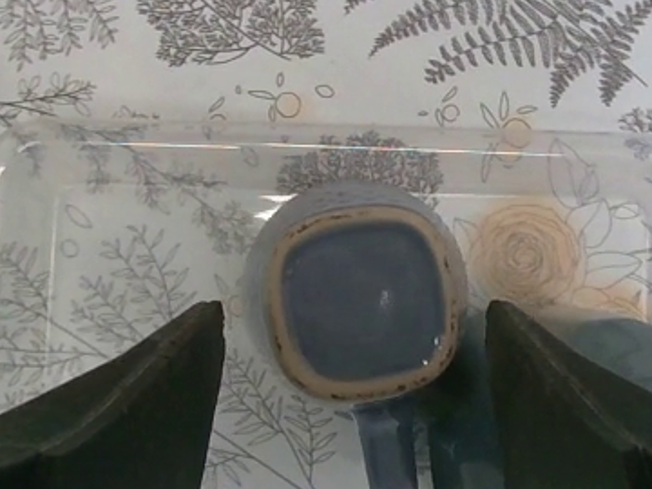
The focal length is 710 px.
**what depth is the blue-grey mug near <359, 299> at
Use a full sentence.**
The blue-grey mug near <359, 299> lies at roughly 15.6 centimetres from the camera.

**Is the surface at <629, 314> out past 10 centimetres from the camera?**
Yes

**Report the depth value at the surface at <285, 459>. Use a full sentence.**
The estimated depth of the surface at <285, 459> from the camera is 24.4 centimetres.

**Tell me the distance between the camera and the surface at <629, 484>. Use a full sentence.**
The surface at <629, 484> appears at a camera distance of 6.9 centimetres.

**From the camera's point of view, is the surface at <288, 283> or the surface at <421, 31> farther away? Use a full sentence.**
Comparing the surface at <288, 283> and the surface at <421, 31>, the more distant object is the surface at <421, 31>.

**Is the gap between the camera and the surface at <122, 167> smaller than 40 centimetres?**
Yes

